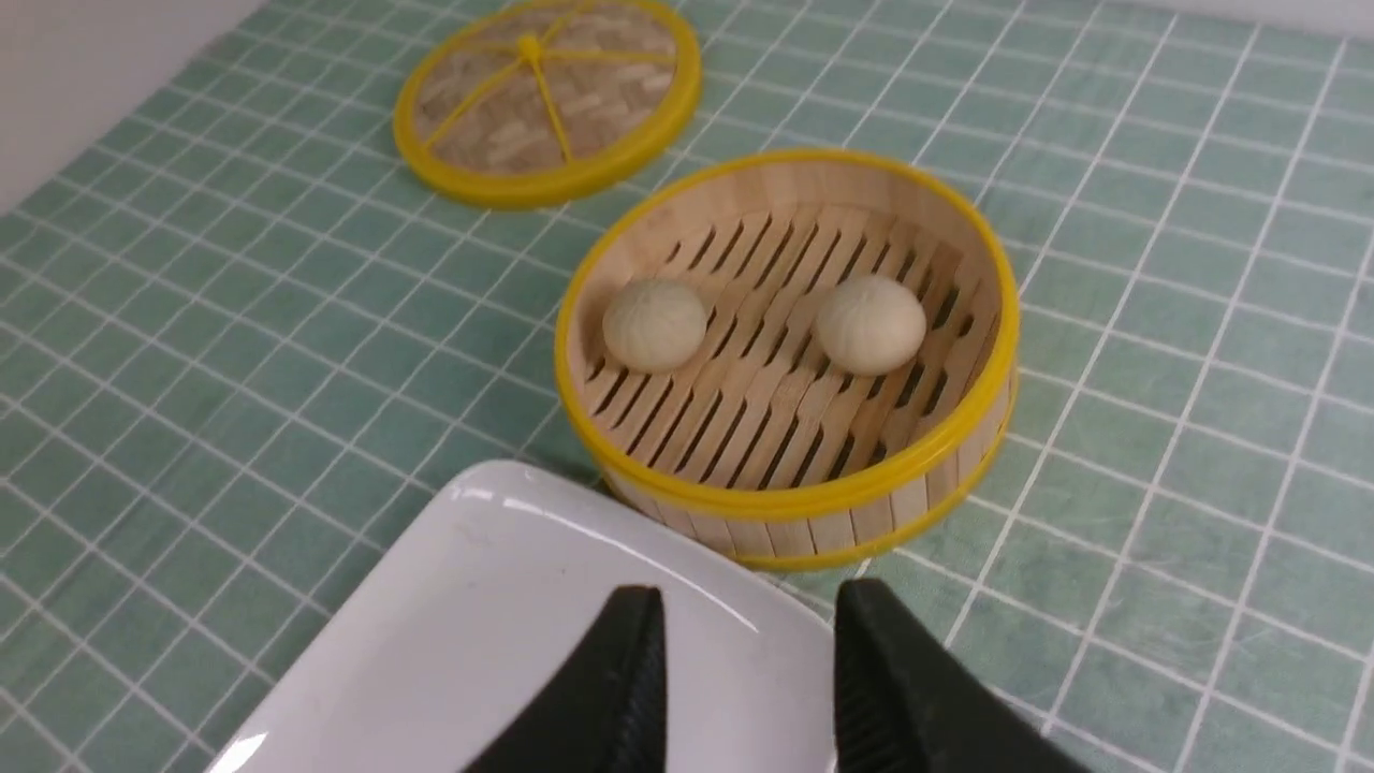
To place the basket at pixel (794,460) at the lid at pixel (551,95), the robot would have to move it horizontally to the left in the image.
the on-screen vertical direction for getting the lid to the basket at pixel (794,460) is down
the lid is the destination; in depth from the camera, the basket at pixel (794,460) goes farther
